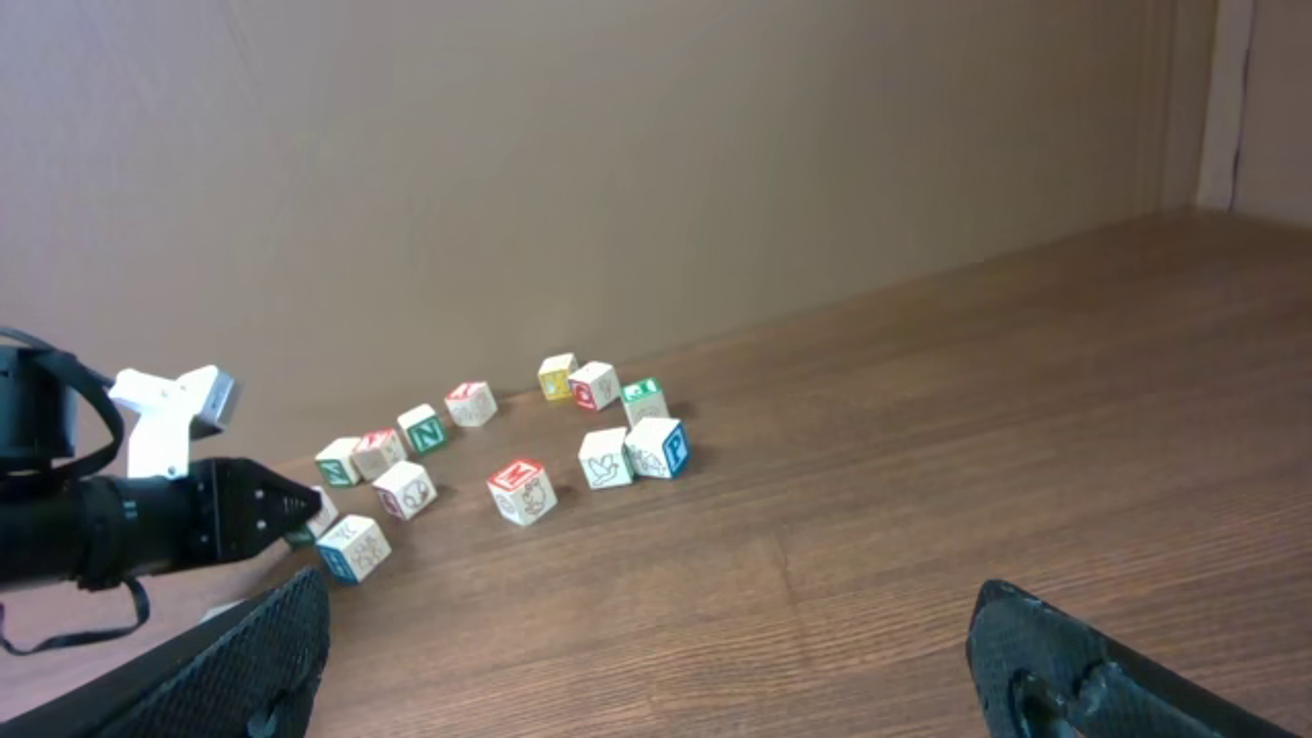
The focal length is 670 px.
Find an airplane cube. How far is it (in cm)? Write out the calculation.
Position in the image: (521, 484)
Opposite edges: (509, 465), (537, 520)
Span in the image = sqrt((537 - 509)**2 + (520 - 465)**2) = 62 px
Real span ~ 4.1 cm
Depth = focal length * real span / span in the image = 670 * 4.1 / 62 = 44.3 cm
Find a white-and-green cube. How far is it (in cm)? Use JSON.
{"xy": [644, 398], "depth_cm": 50.1}
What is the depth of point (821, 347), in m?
0.560
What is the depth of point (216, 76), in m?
0.513
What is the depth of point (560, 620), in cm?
35.9
